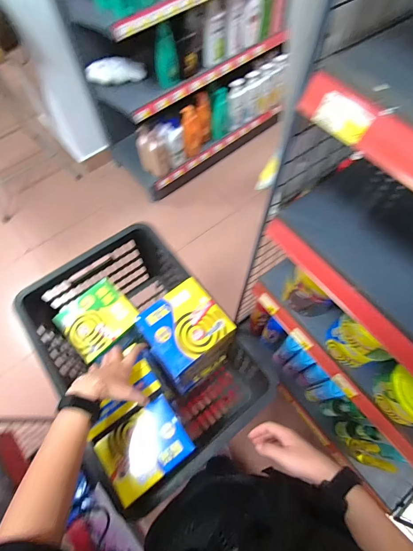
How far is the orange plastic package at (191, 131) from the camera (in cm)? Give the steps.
Edge pixels: (188, 105), (194, 157)
True span ≈ 26.2 cm
Apparent span = √((194 − 188)² + (157 − 105)²) = 52 px
Focal length ≈ 300 px
Distance from the camera = focal length × true span ÷ apparent span = 300 × 26.2 ÷ 52 = 151.2 cm
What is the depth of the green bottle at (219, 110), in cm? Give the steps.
Edge pixels: (219, 88), (220, 139)
True span ≈ 26.8 cm
Apparent span = √((220 − 219)² + (139 − 88)²) = 51 px
Distance from the camera = focal length × true span ÷ apparent span = 300 × 26.8 ÷ 51 = 157.6 cm
